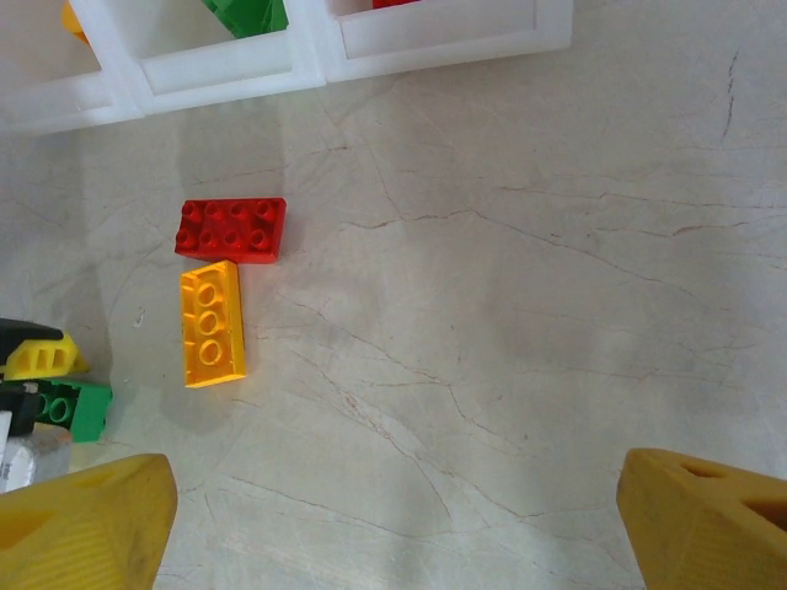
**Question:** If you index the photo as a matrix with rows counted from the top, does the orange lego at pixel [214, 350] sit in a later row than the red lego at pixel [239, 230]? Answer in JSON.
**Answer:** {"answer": "yes"}

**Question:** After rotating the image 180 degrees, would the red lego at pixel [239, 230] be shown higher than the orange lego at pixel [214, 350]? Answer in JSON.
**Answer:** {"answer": "no"}

